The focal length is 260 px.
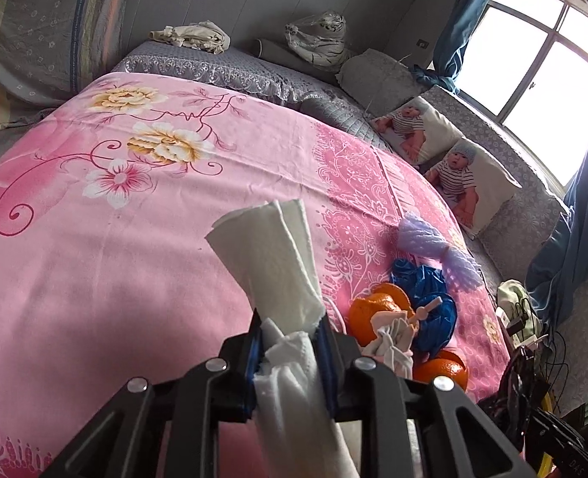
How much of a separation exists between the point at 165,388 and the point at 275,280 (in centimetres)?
5.9

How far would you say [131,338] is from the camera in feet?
0.389

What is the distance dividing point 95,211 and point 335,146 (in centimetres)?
34.7

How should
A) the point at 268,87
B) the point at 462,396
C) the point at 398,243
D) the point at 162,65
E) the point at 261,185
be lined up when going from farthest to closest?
1. the point at 268,87
2. the point at 162,65
3. the point at 398,243
4. the point at 261,185
5. the point at 462,396

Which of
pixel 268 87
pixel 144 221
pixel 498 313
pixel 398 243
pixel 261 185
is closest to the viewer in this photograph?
pixel 144 221

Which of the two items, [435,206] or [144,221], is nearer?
[144,221]

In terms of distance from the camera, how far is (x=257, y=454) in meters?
0.103

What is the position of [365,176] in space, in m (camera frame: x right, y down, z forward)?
(0.106, -0.094, 0.372)

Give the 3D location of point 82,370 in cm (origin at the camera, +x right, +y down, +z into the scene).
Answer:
(-11.4, 7.0, 9.2)

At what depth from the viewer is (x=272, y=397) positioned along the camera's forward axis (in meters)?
0.070

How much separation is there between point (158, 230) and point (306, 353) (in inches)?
5.66

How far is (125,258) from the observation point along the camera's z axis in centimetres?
14.8

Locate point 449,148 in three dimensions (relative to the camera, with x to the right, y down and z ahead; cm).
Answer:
(77.5, -45.8, 107.8)

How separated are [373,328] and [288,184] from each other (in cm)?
17.3

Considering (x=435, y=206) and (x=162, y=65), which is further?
(x=162, y=65)

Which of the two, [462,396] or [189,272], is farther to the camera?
[189,272]

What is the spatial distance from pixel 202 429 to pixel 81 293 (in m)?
0.130

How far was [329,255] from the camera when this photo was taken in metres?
0.234

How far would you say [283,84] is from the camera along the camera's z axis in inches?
45.55

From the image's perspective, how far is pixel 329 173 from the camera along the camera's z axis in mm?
335

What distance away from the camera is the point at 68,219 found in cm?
14.0

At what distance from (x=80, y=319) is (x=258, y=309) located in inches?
4.40

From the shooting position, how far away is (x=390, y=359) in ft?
0.422
